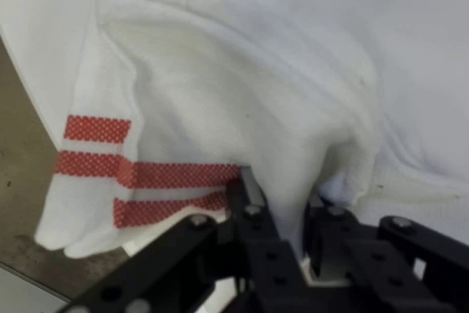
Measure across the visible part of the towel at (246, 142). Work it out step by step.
Physical span ~ 12.4 cm
Edge pixels: (73, 100), (372, 174)
Span in the image = sqrt((372 - 73)**2 + (174 - 100)**2) = 308 px
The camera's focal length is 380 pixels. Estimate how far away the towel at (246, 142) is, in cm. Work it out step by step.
Depth = focal length * physical span / span in the image = 380 * 12.4 / 308 = 15.3 cm
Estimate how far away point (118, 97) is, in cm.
15.7
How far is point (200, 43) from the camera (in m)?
0.148
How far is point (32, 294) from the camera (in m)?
1.400
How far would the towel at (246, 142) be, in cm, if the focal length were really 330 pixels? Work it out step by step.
Depth = focal length * physical span / span in the image = 330 * 12.4 / 308 = 13.3 cm
